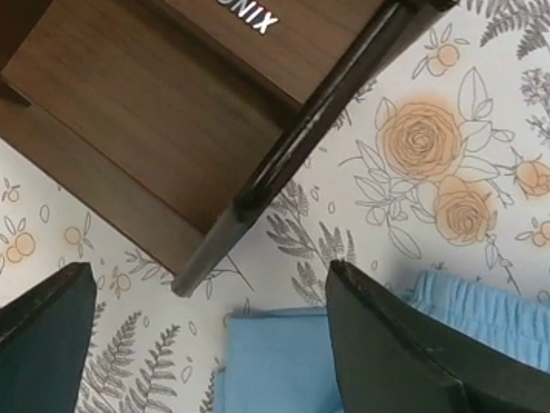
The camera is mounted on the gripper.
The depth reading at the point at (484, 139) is 30 centimeters.
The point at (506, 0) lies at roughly 30 centimeters from the camera.
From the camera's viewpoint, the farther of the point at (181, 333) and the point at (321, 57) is the point at (181, 333).
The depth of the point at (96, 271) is 29 centimeters.
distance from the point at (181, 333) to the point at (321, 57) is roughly 17 centimeters
